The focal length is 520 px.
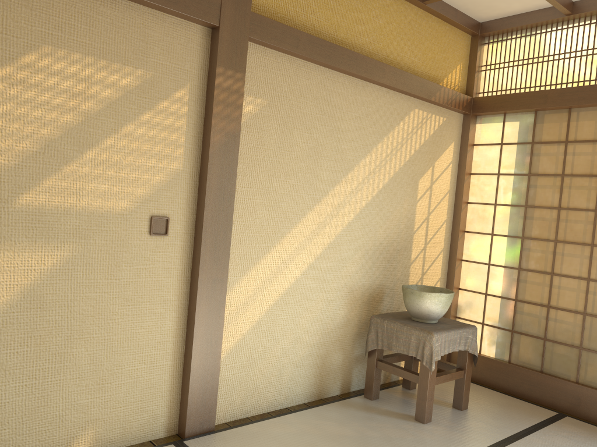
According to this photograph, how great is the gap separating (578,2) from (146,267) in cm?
355

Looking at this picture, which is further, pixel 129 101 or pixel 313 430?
pixel 313 430

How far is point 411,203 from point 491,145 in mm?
908

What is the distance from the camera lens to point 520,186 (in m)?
4.12

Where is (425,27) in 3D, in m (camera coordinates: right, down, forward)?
(0.98, -1.51, 3.99)

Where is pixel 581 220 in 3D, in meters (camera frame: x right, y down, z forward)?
(2.06, -0.02, 3.77)

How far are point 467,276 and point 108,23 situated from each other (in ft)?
11.1

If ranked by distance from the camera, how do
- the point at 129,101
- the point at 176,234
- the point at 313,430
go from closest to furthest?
the point at 129,101 < the point at 176,234 < the point at 313,430

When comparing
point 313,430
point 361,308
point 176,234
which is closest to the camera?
point 176,234

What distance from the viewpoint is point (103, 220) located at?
2496mm

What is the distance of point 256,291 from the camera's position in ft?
10.3

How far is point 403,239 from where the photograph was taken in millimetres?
4033

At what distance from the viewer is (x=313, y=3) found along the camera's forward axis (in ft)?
10.6

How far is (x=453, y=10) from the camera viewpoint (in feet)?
13.4

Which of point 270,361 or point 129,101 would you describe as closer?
point 129,101

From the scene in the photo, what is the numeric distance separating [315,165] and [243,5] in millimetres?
1063

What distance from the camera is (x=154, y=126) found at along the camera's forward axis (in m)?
2.63

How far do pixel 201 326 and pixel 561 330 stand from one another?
2.69m

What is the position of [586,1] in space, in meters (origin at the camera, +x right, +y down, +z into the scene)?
(2.08, -1.60, 3.73)

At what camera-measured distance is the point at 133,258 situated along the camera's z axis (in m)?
2.61

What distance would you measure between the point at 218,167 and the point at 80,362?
46.8 inches

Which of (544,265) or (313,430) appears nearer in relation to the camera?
(313,430)

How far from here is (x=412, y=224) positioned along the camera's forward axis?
4.10 meters
